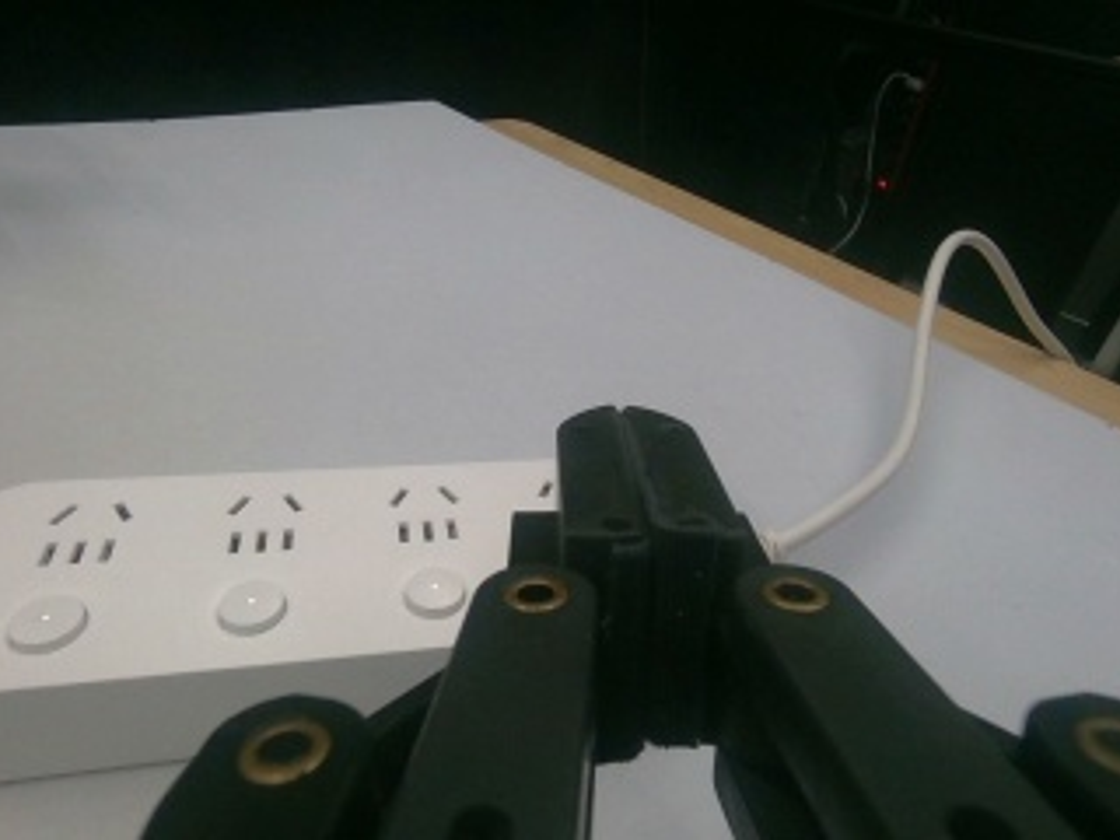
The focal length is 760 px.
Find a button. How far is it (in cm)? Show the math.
Location: (47, 624)
Edge pixels: (8, 624), (85, 624)
Apparent span = 85 - 8 = 77 px
Actual span ~ 1.6 cm
Depth = focal length * actual span / apparent span = 760 * 1.6 / 77 = 15.8 cm
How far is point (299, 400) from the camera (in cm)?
29.8
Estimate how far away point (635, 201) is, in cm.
55.1
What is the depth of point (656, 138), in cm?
162.0
